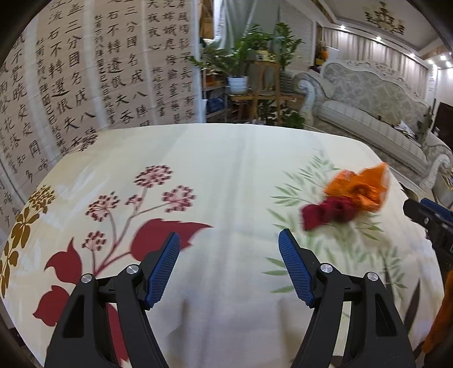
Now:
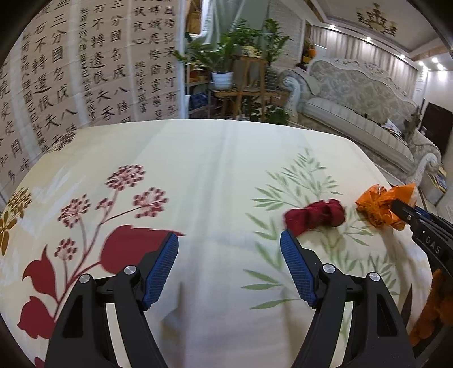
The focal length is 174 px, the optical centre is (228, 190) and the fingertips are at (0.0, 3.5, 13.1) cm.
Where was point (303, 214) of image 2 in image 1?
[318, 209]
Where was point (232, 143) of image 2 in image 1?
[251, 145]
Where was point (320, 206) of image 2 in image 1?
[334, 202]
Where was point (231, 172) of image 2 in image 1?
[252, 172]
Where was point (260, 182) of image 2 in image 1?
[278, 181]
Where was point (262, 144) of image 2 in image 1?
[279, 147]
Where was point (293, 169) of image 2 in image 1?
[308, 170]
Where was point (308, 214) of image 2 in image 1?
[322, 210]
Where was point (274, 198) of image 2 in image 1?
[291, 195]
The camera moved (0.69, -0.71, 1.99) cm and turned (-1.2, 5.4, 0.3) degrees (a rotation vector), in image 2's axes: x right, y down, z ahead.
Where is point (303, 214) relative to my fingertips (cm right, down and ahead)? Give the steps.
Same point in image 1: (318, 209)
Lens distortion: significant, but it mostly cancels in the depth
With the camera's turn undone = (318, 209) rotated by (1.2, -5.4, -0.3) degrees = (298, 204)
Disparity in y = 204 - 214 = -10 px
Pixels from centre = 204 - 190 = 14 px
Depth = (focal length * move down - pixels from centre * move ahead) / disparity = (174 * (-0.71) - 14 * 1.99) / (-10) = (-123.54 - 27.86) / (-10) = -151.4 / (-10) = 15.1 cm
Right of the camera ≈ 7.0 cm
Down from the camera ≈ 2.3 cm
Offset = (right, down, depth) - fingertips = (7.0, 2.3, 15.1) - (0.0, 3.5, 13.1) = (7.0, -1.2, 2.0) cm
Between the fingers? no
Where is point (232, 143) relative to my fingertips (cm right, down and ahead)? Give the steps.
Same point in image 1: (251, 145)
Lens distortion: small
With the camera's turn undone = (251, 145) rotated by (1.2, -5.4, -0.3) degrees = (234, 141)
Disparity in x = 234 - 232 = 2 px, too small to triangulate
Depth ≈ 27.7 cm
Right of the camera ≈ 0.5 cm
Down from the camera ≈ -7.7 cm
Offset = (right, down, depth) - fingertips = (0.5, -7.7, 27.7) - (0.0, 3.5, 13.1) = (0.5, -11.2, 14.6) cm
Between the fingers? no
